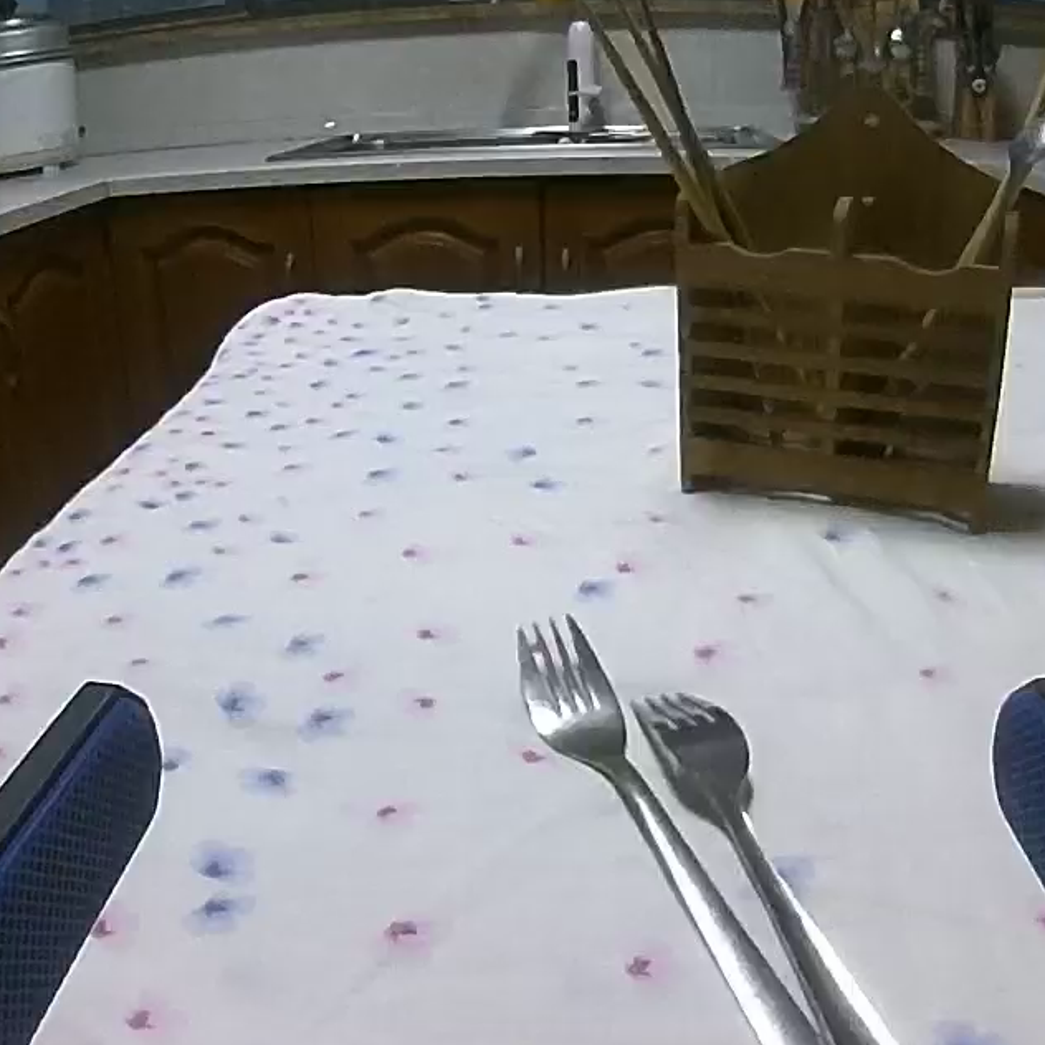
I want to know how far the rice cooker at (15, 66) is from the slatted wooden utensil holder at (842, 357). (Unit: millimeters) About 1741 millimeters.
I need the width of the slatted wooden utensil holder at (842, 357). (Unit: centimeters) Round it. About 15 centimeters.
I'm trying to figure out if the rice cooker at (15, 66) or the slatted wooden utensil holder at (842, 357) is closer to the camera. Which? The slatted wooden utensil holder.
